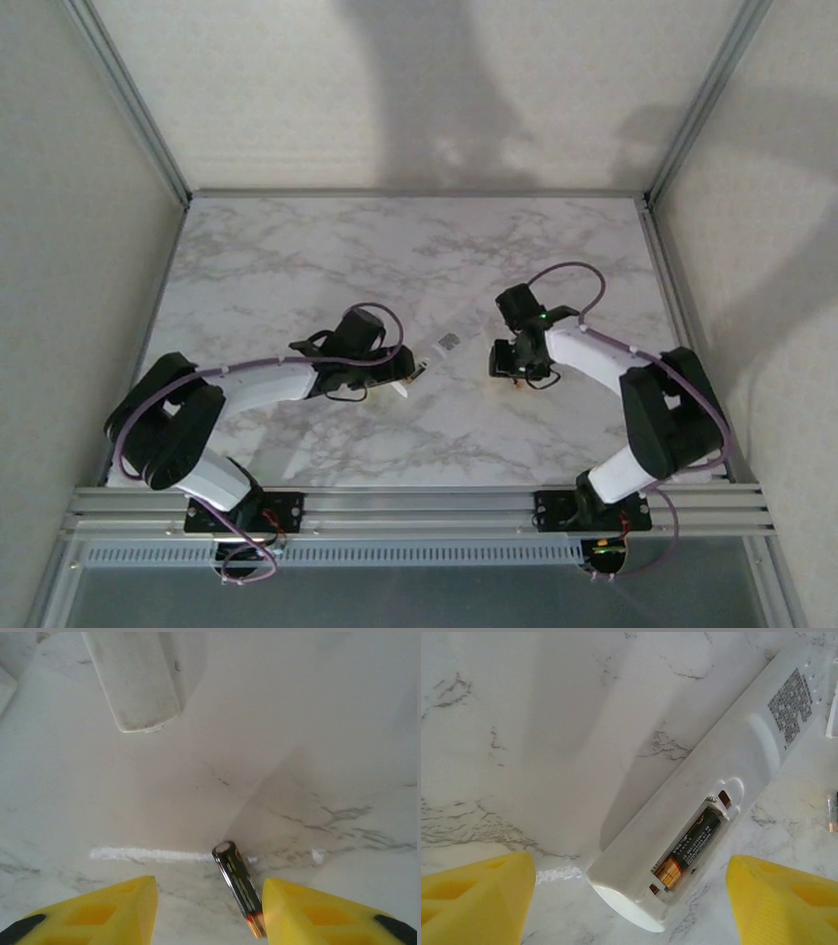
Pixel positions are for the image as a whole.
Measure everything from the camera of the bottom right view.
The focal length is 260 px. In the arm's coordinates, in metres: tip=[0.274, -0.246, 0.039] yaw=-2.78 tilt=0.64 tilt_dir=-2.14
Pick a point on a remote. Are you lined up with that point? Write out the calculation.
Remote: at (714, 794)
Spot straight below the gripper: (613, 853)
Gap right in the image ≈ 0.051 m
Gap up in the image ≈ 0.021 m
Image right, in the arm's axes = (cos(yaw), sin(yaw)) = (cos(-2.78), sin(-2.78)) = (-0.935, -0.354)
Image up, in the arm's axes = (-sin(yaw), cos(yaw)) = (0.354, -0.935)
Move = gap right × image right + gap up × image up = 0.051 × (-0.935, -0.354) + 0.021 × (0.354, -0.935) = (-0.040, -0.038) m
Target = tip + move = (0.274, -0.246) + (-0.040, -0.038) = (0.234, -0.284) m
Distance to move = √((-0.040)² + (-0.038)²) = 0.055 m
Lined up (within 0.02 m)? 0.055 ≥ 0.02, so no
